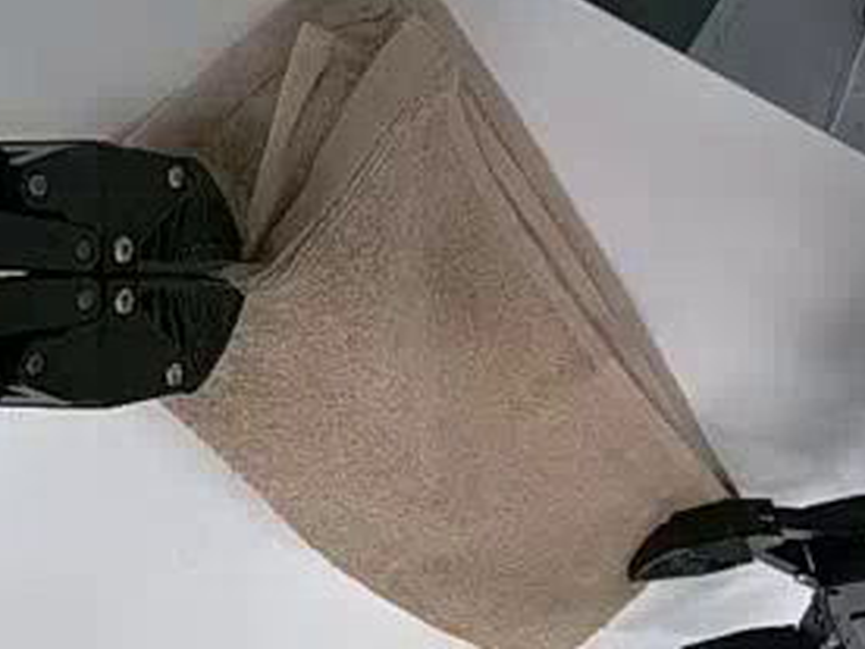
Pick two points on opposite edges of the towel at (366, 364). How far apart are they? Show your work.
Actual size ≈ 18.2 cm
Endpoints: (226, 456), (580, 226)
Size in pixels = √((580 - 226)² + (456 - 226)²) = 422 px
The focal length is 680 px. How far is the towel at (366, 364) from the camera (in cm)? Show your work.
Depth = focal length · actual size / size in pixels = 680 · 18.2 / 422 = 29.3 cm
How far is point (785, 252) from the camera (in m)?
0.348
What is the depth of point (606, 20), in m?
0.264
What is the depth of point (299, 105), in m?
0.229
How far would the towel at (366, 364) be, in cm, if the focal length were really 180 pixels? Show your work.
Depth = focal length · actual size / size in pixels = 180 · 18.2 / 422 = 7.8 cm
